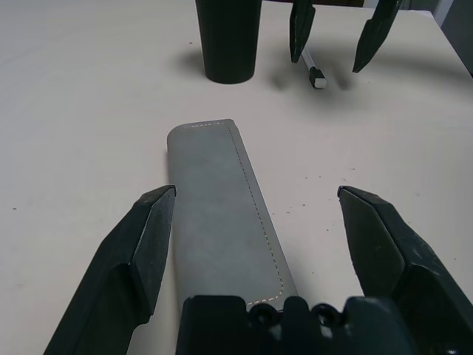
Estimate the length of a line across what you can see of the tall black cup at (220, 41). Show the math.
Actual size ≈ 6.0 cm
Edges: (201, 41), (256, 41)
Apparent size = 256 - 201 = 55 px
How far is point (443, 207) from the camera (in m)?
0.201
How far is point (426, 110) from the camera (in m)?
0.293
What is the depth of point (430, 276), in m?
0.071
